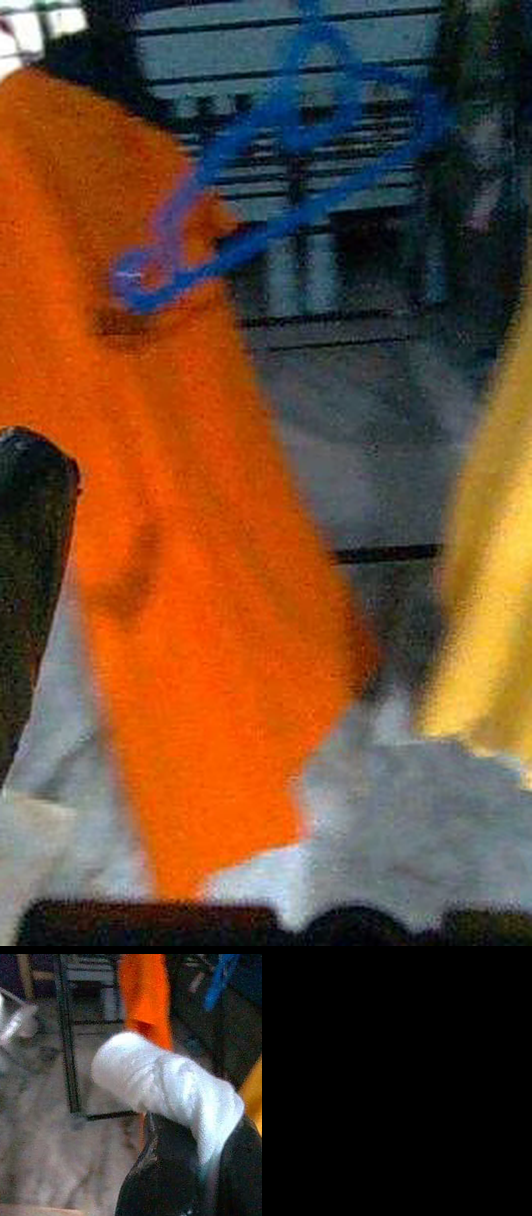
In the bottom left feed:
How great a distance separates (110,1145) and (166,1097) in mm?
1073

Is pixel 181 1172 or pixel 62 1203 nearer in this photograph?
pixel 181 1172

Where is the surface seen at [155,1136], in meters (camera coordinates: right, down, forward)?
(0.005, 0.011, 0.066)

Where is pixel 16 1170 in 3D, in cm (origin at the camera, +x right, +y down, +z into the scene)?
(-34.9, 26.5, 102.8)

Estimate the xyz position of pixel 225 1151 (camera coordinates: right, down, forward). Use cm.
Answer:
(1.9, 1.4, 6.2)

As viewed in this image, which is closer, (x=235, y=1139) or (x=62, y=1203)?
(x=235, y=1139)

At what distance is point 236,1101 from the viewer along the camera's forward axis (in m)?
0.070

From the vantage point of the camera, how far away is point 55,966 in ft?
3.160

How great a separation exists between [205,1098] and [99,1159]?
1.039m

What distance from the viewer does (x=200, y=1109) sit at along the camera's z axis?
0.218 ft

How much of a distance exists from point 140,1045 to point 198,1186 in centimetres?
4.4

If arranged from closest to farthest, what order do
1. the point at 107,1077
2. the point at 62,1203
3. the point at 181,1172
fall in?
1. the point at 181,1172
2. the point at 107,1077
3. the point at 62,1203

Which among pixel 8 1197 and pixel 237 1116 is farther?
pixel 8 1197

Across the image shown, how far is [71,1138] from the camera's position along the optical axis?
45.08 inches

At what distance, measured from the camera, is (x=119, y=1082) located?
8.4 centimetres

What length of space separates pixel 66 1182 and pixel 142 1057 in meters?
0.979

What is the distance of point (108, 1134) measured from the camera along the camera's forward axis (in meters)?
1.168

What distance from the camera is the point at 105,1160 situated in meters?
1.067

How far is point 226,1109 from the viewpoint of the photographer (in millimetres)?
66

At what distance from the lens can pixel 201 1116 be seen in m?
0.066

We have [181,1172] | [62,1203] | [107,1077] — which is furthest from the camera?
[62,1203]
